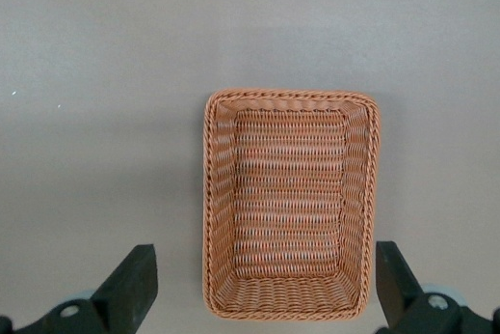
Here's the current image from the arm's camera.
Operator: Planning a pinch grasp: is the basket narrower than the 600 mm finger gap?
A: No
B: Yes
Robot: B: Yes
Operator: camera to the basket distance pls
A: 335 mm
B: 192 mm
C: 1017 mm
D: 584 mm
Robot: D: 584 mm
